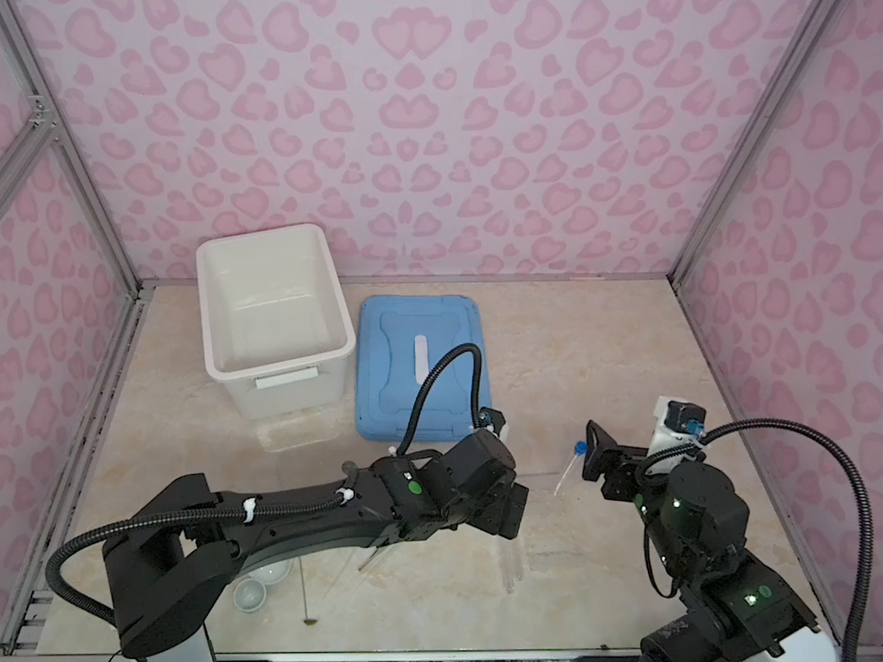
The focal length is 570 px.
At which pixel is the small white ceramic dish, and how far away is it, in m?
(250, 595), 0.822 m
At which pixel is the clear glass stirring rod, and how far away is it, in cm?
(347, 559), 86.3 cm
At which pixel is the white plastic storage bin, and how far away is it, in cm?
(275, 325), 115.4 cm
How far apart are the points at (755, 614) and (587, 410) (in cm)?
52.4
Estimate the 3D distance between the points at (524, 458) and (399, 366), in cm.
27.4
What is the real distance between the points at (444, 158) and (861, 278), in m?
0.659
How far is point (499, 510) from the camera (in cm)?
70.7
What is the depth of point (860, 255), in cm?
82.9
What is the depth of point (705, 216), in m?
1.130
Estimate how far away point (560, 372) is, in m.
1.082
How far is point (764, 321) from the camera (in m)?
1.020
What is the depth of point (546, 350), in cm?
111.7
